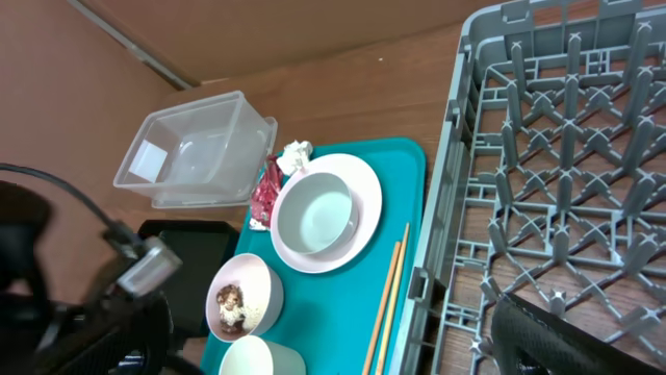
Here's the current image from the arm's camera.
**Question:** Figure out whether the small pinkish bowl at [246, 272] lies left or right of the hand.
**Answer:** Easy: left.

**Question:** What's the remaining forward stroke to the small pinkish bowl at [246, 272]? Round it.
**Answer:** Around 13 in to go.

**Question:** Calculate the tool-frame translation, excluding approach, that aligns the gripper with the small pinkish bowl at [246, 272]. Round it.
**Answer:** You'd move 5 in left and 10 in down.

